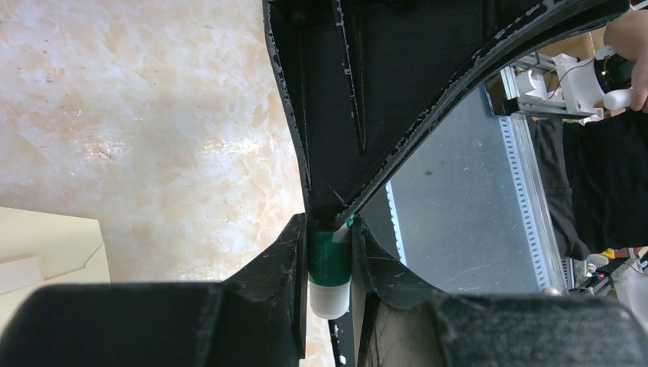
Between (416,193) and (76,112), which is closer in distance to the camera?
(76,112)

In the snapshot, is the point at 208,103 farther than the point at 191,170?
Yes

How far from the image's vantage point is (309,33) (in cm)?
10.2

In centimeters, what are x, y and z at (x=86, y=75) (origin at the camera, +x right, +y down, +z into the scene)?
(-20.7, -9.2, 27.8)

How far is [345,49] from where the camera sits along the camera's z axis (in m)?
0.096

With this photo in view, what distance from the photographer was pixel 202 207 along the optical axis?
12.28 inches

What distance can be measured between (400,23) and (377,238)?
35.2 centimetres

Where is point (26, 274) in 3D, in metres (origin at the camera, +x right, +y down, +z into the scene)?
(-0.216, 0.065, 0.233)

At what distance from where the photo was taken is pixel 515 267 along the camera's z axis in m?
0.593

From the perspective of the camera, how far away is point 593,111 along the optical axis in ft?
2.830

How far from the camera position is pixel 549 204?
0.822 meters

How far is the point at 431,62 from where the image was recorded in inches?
3.51

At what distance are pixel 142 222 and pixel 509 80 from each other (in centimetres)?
76.3

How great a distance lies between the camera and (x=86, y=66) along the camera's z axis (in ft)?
0.917

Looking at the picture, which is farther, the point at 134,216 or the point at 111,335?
the point at 134,216

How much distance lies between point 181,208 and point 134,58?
146 millimetres

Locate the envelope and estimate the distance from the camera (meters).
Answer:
(61, 233), 0.248 meters

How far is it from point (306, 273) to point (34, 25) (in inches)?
12.24
